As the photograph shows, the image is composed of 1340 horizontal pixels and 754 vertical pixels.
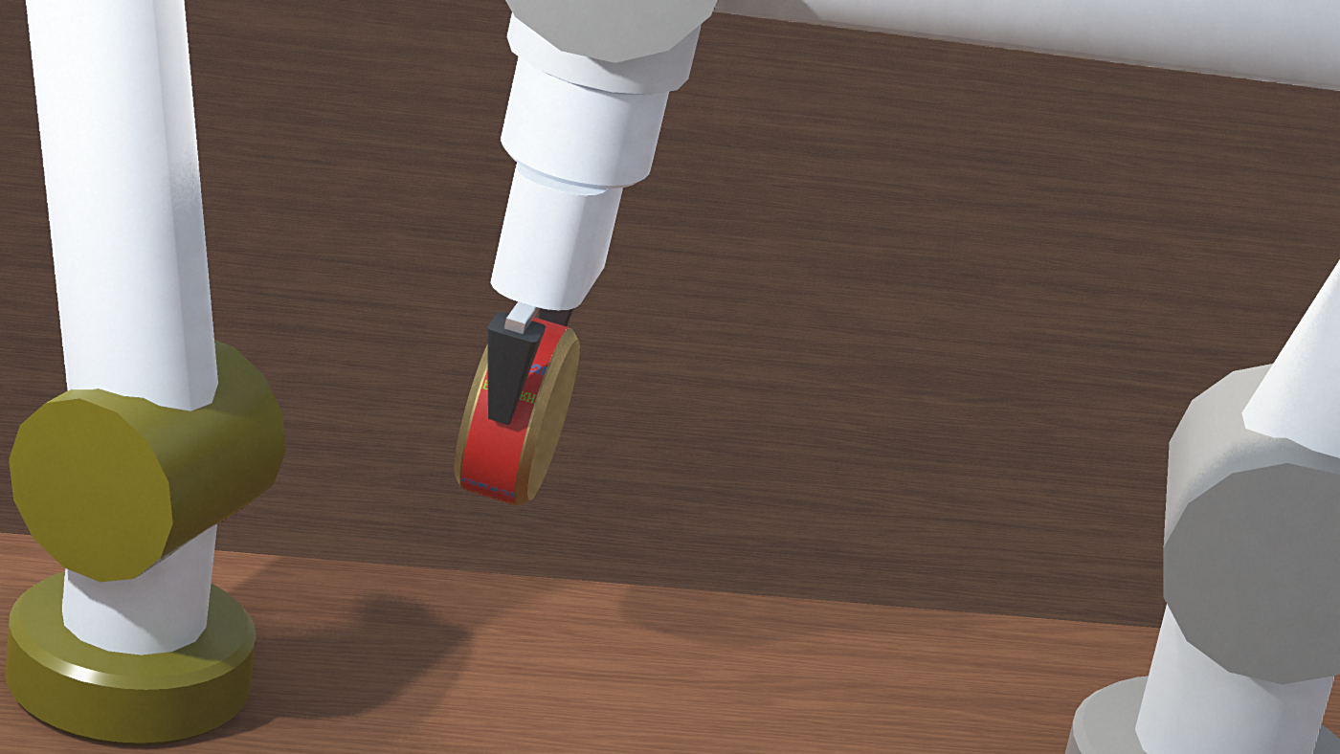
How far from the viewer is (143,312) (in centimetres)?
127.7

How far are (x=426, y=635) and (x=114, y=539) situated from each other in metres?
0.211

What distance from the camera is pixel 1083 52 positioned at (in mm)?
1267

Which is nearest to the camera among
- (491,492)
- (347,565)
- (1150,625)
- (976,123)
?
(491,492)

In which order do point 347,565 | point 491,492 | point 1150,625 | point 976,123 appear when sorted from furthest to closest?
point 976,123 → point 1150,625 → point 347,565 → point 491,492

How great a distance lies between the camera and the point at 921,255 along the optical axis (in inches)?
174.83

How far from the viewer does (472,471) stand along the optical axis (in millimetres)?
1375

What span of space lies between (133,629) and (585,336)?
8.735 ft

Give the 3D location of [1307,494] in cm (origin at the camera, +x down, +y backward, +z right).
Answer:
(5.0, -129.1, 26.9)

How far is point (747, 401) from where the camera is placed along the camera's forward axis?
3878 millimetres

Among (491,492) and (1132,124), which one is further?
(1132,124)

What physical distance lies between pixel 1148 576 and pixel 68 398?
2470 millimetres

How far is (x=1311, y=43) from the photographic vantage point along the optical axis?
123.7 centimetres

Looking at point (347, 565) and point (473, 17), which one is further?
point (473, 17)

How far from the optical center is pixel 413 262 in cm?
411.9

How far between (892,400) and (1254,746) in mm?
2595

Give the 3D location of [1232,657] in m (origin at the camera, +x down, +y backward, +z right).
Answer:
(0.122, -1.326, 0.244)

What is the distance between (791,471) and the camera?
3712mm

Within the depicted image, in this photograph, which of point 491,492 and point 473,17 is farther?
point 473,17

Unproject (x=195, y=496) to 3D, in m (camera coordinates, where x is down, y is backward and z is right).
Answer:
(0.050, -1.292, -0.200)

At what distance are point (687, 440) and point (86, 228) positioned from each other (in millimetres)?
2497

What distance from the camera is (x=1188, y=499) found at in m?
1.305

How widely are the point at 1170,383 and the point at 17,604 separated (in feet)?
9.687
